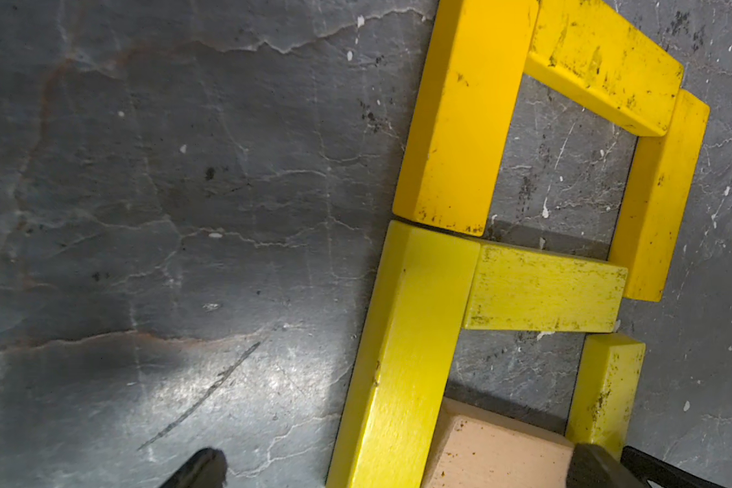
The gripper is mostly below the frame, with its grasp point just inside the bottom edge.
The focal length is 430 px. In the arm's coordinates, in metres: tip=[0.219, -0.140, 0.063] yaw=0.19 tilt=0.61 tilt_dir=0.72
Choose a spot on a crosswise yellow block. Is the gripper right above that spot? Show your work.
Crosswise yellow block: at (666, 159)
Going straight down, the gripper lands at: (312, 374)
Offset right in the image ≈ 0.161 m
Offset up in the image ≈ 0.063 m
Image right, in the arm's axes = (cos(yaw), sin(yaw)) = (cos(0.19), sin(0.19)) = (0.982, 0.189)
Image up, in the arm's axes = (-sin(yaw), cos(yaw)) = (-0.189, 0.982)
Move = offset right × image right + offset up × image up = 0.161 × (0.982, 0.189) + 0.063 × (-0.189, 0.982) = (0.146, 0.092) m
Goal = tip + move = (0.219, -0.140) + (0.146, 0.092) = (0.365, -0.048) m
Distance to move = √(0.146² + 0.092²) = 0.173 m
Lined up (within 0.02 m)? 0.173 ≥ 0.02, so no
